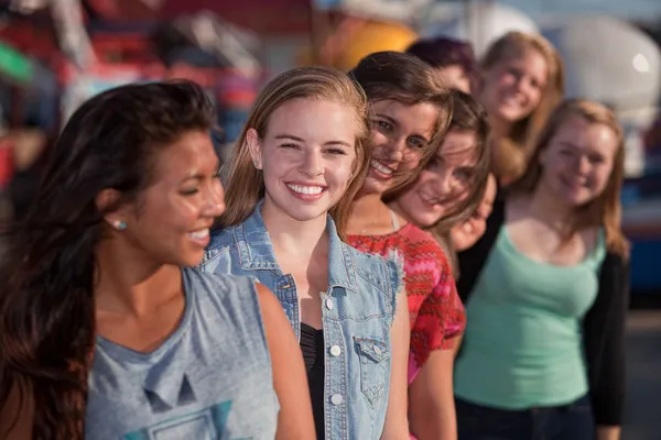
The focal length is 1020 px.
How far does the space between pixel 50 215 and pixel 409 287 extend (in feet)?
3.00

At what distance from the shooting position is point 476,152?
2.52 meters

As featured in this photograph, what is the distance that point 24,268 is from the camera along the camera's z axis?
4.83 ft

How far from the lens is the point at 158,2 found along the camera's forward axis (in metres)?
14.2

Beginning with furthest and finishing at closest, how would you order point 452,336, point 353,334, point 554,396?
point 554,396
point 452,336
point 353,334

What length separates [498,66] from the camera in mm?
3973

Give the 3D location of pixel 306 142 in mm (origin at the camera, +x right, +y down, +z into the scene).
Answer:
(-43, -141, 1850)

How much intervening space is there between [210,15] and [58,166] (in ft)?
50.2

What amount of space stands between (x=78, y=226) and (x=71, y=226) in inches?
0.4

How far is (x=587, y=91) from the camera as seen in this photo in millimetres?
8992

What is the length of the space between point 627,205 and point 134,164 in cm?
727

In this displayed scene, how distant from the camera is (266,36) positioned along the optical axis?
671 inches

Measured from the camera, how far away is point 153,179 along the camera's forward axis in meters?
1.46

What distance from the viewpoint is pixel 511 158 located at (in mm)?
3758

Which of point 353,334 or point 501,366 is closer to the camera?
point 353,334

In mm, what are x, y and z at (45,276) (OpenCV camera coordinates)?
(-410, 82, 1468)

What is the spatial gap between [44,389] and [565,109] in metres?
2.22

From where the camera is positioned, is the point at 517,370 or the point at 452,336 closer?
the point at 452,336

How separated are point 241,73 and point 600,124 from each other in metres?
17.2

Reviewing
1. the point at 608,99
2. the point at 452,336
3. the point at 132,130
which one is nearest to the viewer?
the point at 132,130

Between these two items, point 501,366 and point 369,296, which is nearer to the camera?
point 369,296

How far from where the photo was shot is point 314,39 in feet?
40.6

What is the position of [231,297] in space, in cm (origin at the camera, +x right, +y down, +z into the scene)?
(-15, 12, 155)
